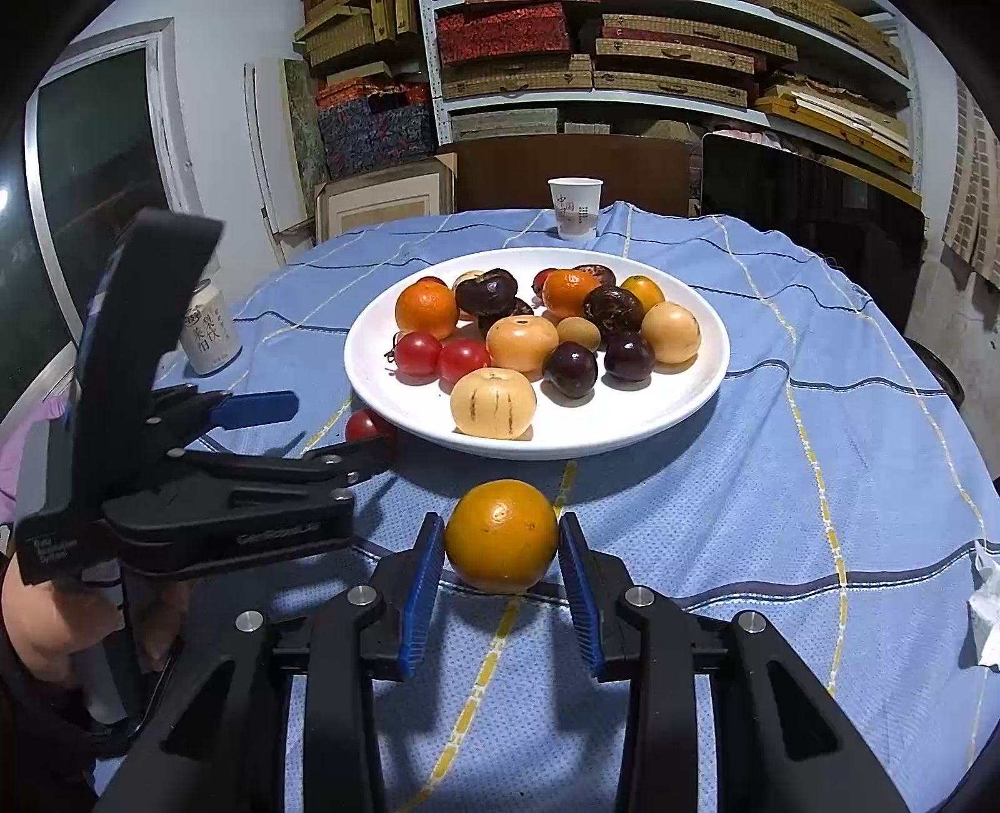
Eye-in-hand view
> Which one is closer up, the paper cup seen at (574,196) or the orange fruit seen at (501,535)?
The orange fruit.
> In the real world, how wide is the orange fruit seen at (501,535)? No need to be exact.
3 centimetres.
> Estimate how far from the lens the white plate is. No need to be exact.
21 centimetres.
